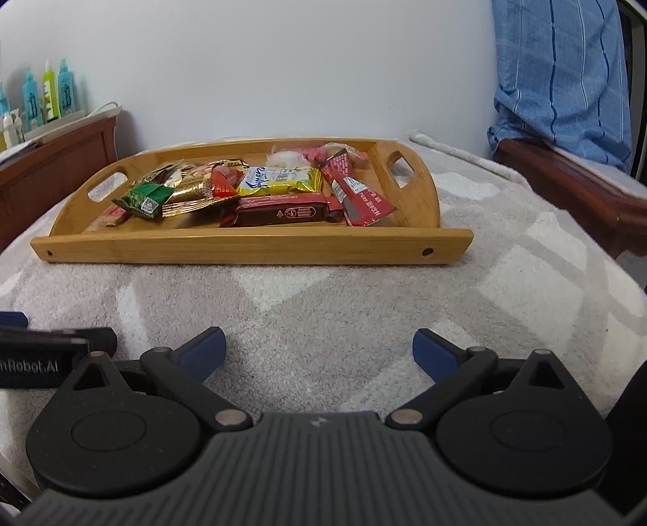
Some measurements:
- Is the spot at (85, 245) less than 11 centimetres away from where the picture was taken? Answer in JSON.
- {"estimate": false}
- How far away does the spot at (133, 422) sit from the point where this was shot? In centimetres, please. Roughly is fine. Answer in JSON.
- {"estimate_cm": 5}
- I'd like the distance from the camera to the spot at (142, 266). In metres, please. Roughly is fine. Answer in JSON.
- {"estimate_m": 0.20}
